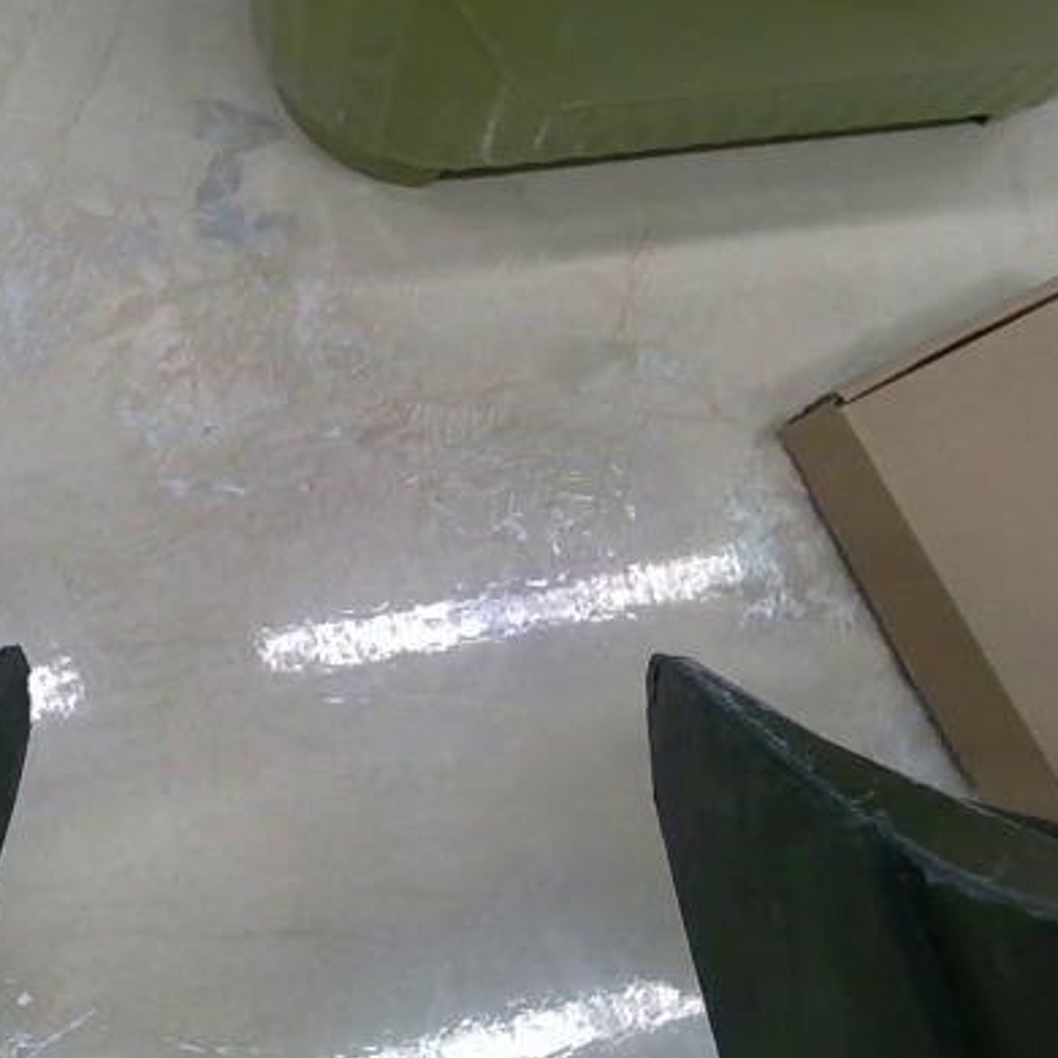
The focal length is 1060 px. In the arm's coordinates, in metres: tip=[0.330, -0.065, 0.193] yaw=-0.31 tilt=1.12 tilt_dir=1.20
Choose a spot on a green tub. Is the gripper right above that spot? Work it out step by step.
Green tub: pixel (478, 4)
Where the gripper would land: (278, 743)
Gap right in the image ≈ 0.041 m
Gap up in the image ≈ 0.178 m
Image right, in the arm's axes = (cos(yaw), sin(yaw)) = (cos(-0.31), sin(-0.31)) = (0.952, -0.305)
Image up, in the arm's axes = (-sin(yaw), cos(yaw)) = (0.305, 0.952)
Move = gap right × image right + gap up × image up = 0.041 × (0.952, -0.305) + 0.178 × (0.305, 0.952) = (0.093, 0.157) m
New position = tip + move = (0.330, -0.065) + (0.093, 0.157) = (0.423, 0.092) m
Distance to move = √(0.093² + 0.157²) = 0.182 m
Lined up (within 0.02 m)? 0.182 ≥ 0.02, so no
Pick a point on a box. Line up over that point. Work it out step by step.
Box: pixel (999, 476)
Where the gripper would land: (278, 743)
Gap right in the image ≈ 0.237 m
Gap up in the image ≈ 0.087 m
Image right, in the arm's axes = (cos(yaw), sin(yaw)) = (cos(-0.31), sin(-0.31)) = (0.952, -0.305)
Image up, in the arm's axes = (-sin(yaw), cos(yaw)) = (0.305, 0.952)
Move = gap right × image right + gap up × image up = 0.237 × (0.952, -0.305) + 0.087 × (0.305, 0.952) = (0.252, 0.011) m
New position = tip + move = (0.330, -0.065) + (0.252, 0.011) = (0.582, -0.054) m
Distance to move = √(0.252² + 0.011²) = 0.252 m
Already lined up (within 0.02 m)? 0.252 ≥ 0.02, so no
